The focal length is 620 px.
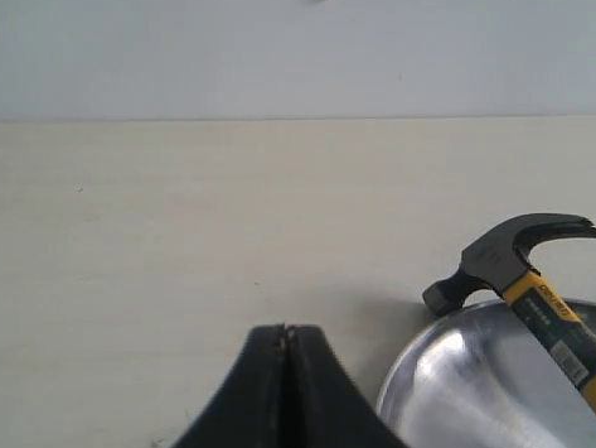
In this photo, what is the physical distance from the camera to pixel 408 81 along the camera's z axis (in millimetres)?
601

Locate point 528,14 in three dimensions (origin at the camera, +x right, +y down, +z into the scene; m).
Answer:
(0.211, -0.192, 0.574)

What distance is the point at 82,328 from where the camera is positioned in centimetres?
38.2

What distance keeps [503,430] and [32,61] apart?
1.518 feet

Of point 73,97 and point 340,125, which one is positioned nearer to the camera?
point 73,97

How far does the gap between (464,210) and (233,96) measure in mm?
236

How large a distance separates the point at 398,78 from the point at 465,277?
0.275m

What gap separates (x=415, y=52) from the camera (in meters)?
0.582

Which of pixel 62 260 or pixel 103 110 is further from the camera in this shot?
pixel 103 110

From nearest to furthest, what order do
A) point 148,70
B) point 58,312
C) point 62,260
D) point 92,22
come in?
point 58,312
point 62,260
point 92,22
point 148,70

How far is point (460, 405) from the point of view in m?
0.357

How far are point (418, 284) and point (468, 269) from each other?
0.079 meters

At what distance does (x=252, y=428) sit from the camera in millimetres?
81

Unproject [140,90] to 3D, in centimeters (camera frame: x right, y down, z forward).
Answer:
(-14.5, -12.3, 56.4)

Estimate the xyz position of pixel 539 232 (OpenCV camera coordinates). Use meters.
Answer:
(0.133, 0.005, 0.348)

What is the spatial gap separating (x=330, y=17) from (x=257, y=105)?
0.107 metres

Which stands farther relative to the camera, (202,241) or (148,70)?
(148,70)

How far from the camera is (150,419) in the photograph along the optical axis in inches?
13.25

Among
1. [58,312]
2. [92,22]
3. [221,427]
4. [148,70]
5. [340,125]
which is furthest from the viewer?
[340,125]

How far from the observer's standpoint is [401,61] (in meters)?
0.585

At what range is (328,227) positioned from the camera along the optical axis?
0.478 meters

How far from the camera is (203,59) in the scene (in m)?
0.554

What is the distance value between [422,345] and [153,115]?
1.129 feet
